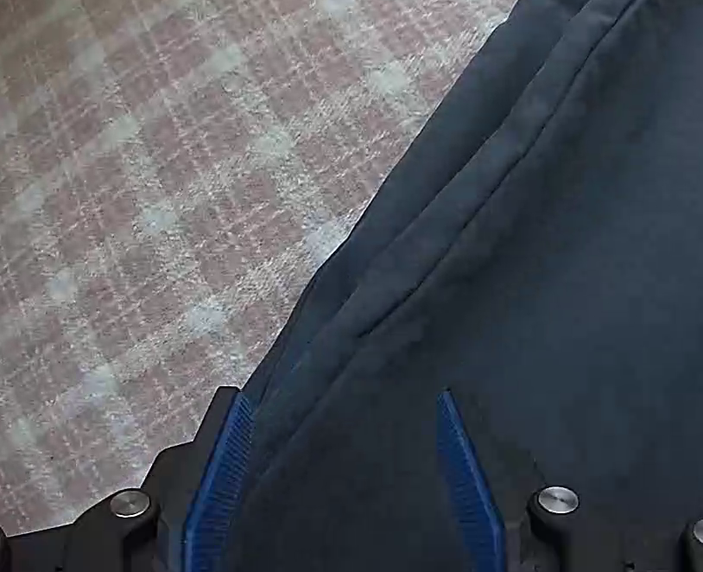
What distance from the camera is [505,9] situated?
21.1cm

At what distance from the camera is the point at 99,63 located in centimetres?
21.5

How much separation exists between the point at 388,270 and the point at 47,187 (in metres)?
0.16

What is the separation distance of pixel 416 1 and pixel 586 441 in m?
0.19

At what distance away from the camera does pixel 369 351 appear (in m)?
0.18

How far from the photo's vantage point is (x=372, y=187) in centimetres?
20.7

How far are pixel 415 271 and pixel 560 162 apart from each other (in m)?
0.07

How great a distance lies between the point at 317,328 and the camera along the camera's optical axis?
0.19 metres

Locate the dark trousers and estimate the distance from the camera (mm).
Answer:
[654,211], 179 mm

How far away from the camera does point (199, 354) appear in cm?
20.4

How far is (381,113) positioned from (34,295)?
0.17m

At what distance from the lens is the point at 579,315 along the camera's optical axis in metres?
0.18

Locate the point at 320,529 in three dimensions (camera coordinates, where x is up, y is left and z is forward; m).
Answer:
(-0.086, 0.011, 0.175)

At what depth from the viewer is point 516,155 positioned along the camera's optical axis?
0.590 ft

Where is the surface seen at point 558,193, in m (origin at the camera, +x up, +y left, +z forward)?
(0.033, -0.076, 0.184)
